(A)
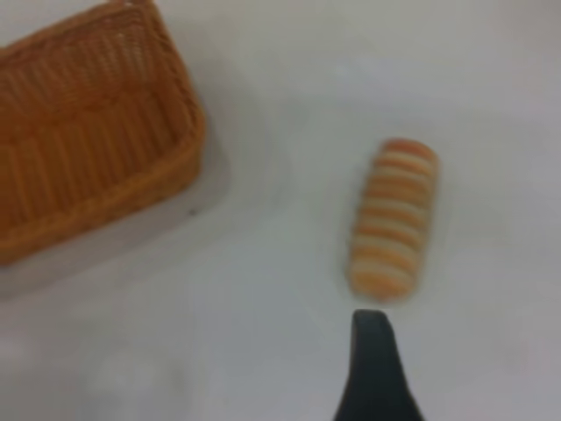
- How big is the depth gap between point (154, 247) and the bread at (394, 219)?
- roughly 7.0 centimetres
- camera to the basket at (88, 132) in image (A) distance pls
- roughly 55.3 centimetres
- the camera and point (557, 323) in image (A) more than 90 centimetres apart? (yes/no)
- no
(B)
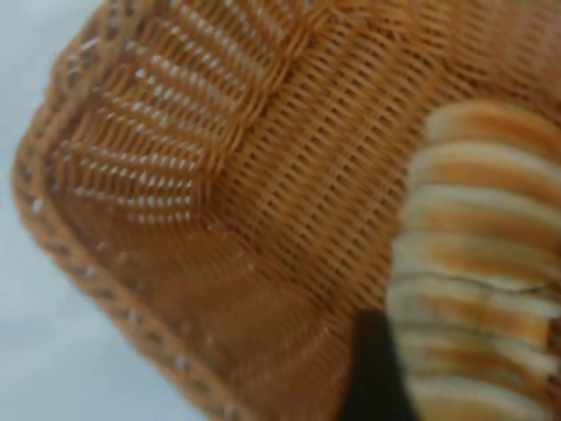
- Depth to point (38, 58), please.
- roughly 34.0 centimetres
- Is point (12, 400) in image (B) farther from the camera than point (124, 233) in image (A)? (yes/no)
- no
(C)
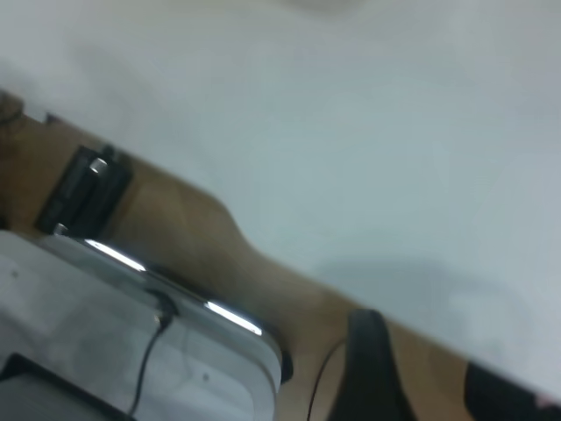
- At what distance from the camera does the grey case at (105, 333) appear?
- roughly 39.0 centimetres
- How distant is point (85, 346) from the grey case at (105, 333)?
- roughly 1.8 centimetres
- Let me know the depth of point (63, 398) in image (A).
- roughly 45.4 centimetres
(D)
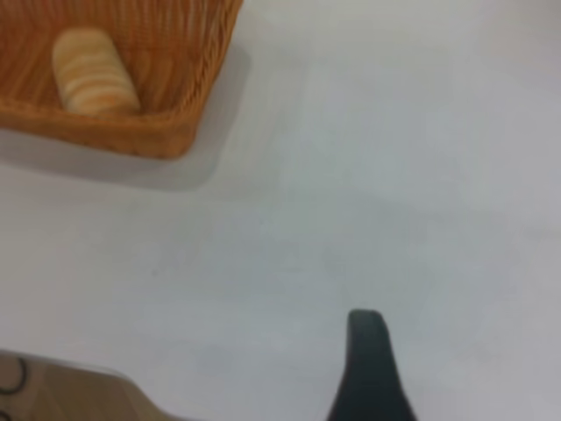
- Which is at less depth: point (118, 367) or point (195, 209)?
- point (118, 367)
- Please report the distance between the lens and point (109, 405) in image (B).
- roughly 29.3 centimetres
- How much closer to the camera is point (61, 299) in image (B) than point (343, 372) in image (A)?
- 11.8 centimetres
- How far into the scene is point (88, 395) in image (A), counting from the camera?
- roughly 45.3 centimetres
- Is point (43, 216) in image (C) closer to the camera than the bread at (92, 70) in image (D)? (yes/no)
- yes
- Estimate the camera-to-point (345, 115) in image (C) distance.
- roughly 41.9 centimetres
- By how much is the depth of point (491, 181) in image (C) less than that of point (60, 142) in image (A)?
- 14.3 centimetres
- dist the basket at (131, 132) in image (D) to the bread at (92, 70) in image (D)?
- roughly 9.9 centimetres
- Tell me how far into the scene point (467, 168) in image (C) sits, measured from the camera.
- roughly 41.0 centimetres
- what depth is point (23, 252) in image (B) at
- roughly 33.0 centimetres
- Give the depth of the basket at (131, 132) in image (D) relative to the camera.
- roughly 46.2 centimetres
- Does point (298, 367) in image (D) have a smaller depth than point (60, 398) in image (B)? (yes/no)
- no
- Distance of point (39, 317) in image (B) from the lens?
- roughly 31.9 centimetres
